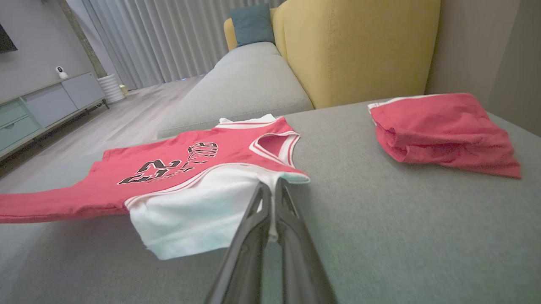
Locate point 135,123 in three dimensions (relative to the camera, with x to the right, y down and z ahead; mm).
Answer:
(-1304, -435, 1991)

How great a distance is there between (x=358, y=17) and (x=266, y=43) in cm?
217.5

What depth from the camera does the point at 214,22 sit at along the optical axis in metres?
3.179

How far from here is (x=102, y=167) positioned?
411mm

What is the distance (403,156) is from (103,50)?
443.0cm

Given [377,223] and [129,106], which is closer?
[377,223]

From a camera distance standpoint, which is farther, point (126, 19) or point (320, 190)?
point (126, 19)

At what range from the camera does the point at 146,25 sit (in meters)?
3.147

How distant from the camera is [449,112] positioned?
0.293 meters

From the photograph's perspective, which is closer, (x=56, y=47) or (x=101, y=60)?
(x=56, y=47)

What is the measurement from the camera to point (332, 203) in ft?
0.814

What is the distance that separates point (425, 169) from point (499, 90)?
15.05 inches

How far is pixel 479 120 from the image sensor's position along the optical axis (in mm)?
284

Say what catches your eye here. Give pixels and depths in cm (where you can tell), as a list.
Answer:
- red garment [439, 131]
- white sleeve [199, 210]: 13.2 cm

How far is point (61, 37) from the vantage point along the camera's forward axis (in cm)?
249.3

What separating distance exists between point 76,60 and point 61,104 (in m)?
1.016

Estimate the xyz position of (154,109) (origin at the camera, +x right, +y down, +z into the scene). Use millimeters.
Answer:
(-1298, -660, 2296)

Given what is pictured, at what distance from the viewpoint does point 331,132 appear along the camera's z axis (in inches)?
14.60
